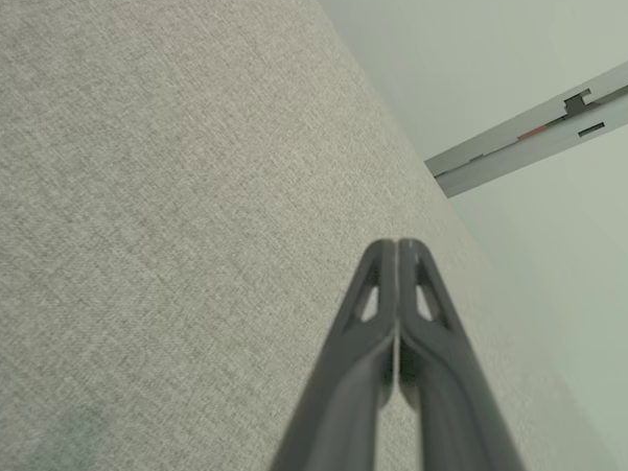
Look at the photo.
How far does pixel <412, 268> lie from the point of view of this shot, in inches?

3.5 inches

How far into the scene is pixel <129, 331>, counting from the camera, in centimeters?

17.5 centimeters

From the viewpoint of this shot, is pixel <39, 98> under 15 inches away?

yes

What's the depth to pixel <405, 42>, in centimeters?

65.8 centimeters

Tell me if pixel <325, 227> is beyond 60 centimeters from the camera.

no

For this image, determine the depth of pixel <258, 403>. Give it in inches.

8.0 inches

